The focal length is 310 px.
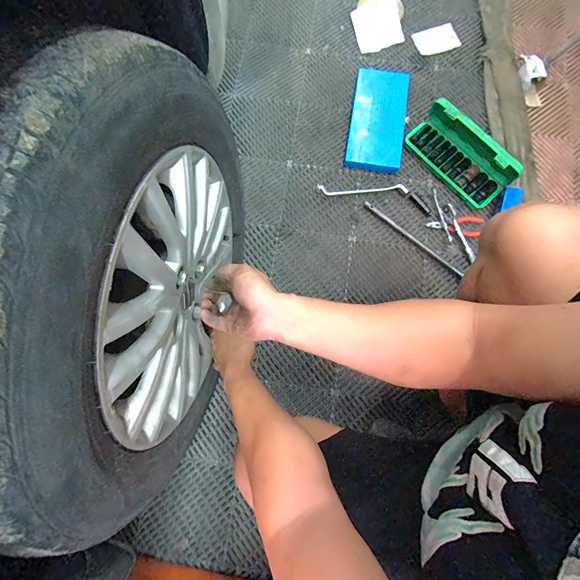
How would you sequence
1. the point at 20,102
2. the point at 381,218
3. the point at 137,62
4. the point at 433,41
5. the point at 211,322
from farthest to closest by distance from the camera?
the point at 433,41 > the point at 381,218 > the point at 211,322 > the point at 137,62 > the point at 20,102

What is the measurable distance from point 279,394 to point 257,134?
2.424 feet

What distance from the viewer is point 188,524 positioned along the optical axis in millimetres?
712

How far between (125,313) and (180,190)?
0.169 meters

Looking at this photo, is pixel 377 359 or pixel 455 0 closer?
pixel 377 359

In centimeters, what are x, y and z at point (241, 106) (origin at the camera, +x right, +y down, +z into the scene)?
(-14.4, -54.9, 93.2)

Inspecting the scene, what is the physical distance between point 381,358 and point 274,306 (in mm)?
144

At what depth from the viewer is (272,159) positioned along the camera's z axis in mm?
912

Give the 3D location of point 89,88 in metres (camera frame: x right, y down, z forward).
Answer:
(-0.140, -0.140, 0.217)

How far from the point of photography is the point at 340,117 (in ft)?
3.057

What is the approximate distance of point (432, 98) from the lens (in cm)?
94.6

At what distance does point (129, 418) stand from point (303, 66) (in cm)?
108.2

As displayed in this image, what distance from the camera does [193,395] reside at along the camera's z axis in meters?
0.558

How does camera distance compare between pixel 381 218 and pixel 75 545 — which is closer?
pixel 75 545

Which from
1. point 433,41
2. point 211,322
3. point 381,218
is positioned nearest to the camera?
point 211,322

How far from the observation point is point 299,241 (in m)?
0.850

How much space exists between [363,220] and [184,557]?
36.72 inches

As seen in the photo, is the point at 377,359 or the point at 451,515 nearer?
the point at 451,515

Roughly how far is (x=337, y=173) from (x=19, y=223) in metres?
0.834

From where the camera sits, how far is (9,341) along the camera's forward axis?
182 mm

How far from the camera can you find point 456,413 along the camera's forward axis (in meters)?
0.447

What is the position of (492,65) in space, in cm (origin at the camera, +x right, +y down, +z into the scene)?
(63.7, -70.8, 98.0)

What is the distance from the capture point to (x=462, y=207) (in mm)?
879
